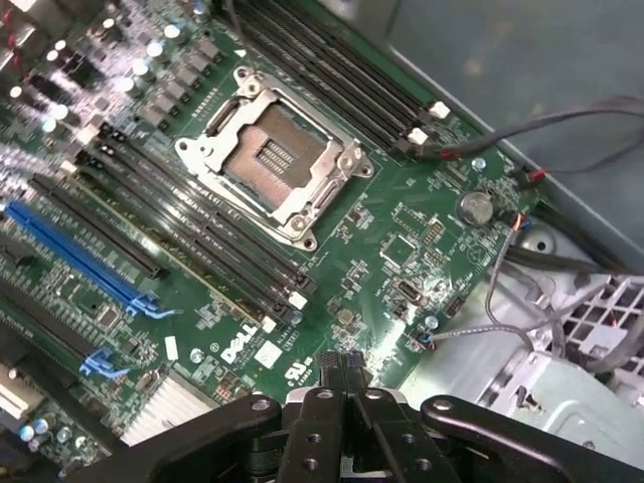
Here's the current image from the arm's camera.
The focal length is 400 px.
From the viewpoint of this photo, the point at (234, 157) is 0.23 meters away.
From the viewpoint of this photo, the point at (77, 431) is 0.23 meters away.
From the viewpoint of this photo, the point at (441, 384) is 0.25 meters away.
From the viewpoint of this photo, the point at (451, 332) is 0.24 meters away.
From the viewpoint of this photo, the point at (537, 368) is 0.16 meters away.
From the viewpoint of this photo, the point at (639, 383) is 0.18 meters away.
